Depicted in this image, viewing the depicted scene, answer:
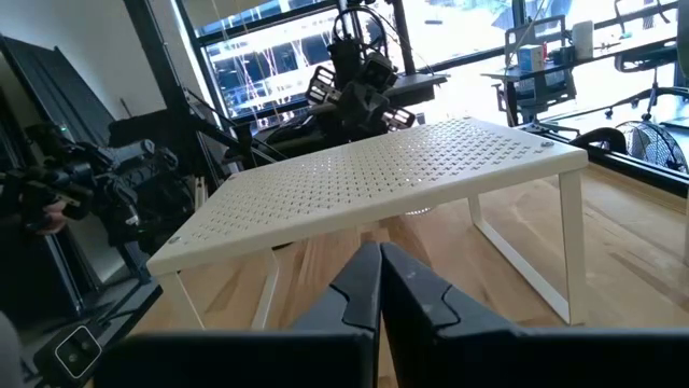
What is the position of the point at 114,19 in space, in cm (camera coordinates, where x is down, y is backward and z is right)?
(-154.7, -304.3, -208.9)

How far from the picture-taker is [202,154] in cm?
73.4

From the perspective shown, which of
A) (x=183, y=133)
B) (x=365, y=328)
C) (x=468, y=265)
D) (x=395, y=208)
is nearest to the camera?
(x=365, y=328)

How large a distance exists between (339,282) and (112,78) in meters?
3.968

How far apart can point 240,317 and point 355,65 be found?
44.1 centimetres

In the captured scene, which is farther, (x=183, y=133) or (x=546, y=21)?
(x=546, y=21)

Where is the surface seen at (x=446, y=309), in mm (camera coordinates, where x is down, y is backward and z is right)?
(21, -64, 18)

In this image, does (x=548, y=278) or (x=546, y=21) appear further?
(x=546, y=21)

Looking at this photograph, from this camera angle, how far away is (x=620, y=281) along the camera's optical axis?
0.325 metres

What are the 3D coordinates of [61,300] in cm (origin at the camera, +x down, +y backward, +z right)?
(77.9, -256.6, -215.4)

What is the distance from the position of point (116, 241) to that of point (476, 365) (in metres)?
1.008

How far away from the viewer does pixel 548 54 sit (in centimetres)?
253.4

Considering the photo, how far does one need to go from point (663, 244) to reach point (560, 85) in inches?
115.10

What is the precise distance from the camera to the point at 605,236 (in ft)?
1.292

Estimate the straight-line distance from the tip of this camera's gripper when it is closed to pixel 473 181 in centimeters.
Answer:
15.1

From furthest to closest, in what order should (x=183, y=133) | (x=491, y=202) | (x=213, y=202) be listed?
(x=183, y=133) → (x=491, y=202) → (x=213, y=202)

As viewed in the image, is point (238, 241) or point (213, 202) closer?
point (238, 241)

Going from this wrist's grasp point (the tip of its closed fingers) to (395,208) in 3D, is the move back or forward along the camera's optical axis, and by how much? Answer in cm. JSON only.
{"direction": "forward", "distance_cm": 13.1}

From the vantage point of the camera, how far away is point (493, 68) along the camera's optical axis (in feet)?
10.640

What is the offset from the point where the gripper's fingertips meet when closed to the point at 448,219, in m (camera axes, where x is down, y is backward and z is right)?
(0.017, -0.410, 0.134)

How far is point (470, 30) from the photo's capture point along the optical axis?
10.503ft

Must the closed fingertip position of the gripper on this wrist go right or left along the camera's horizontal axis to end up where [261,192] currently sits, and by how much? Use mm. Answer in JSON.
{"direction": "left", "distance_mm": 96}

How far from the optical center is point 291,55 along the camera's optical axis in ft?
11.283

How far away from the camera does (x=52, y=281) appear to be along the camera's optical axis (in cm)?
251.8

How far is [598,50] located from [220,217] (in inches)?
121.19

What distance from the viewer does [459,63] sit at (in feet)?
10.701

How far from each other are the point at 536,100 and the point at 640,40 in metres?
0.778
